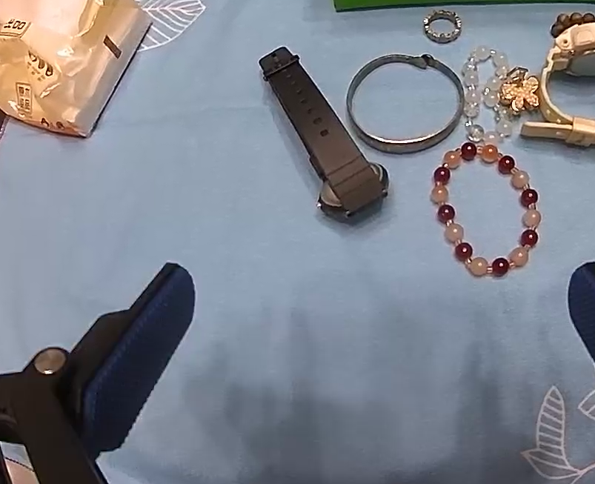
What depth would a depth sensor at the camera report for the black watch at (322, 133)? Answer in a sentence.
The camera's distance to the black watch at (322, 133) comes out to 0.195 meters.
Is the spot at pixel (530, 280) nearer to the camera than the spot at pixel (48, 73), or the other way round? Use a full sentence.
In the comparison between the spot at pixel (48, 73) and the spot at pixel (530, 280), the closer to the camera is the spot at pixel (530, 280).
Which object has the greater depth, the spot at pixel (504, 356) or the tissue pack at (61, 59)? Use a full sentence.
Between the spot at pixel (504, 356) and the tissue pack at (61, 59), the object deeper in the scene is the tissue pack at (61, 59).
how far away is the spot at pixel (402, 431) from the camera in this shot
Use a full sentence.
From the lens, the spot at pixel (402, 431) is about 0.182 meters away.
